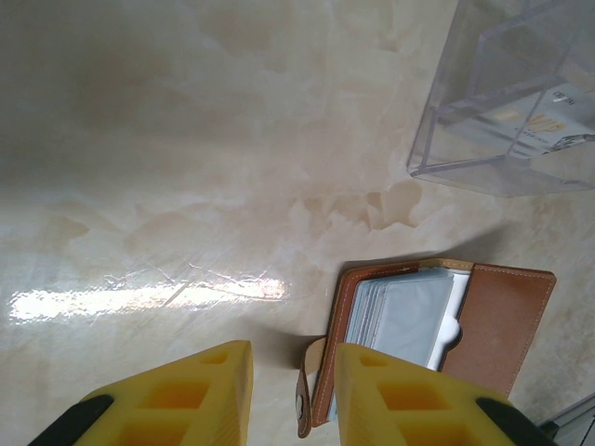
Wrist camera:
In a straight line, how far is the leather at pixel (505, 301) from the fingertips?
a: 0.200m
b: 0.298m
a
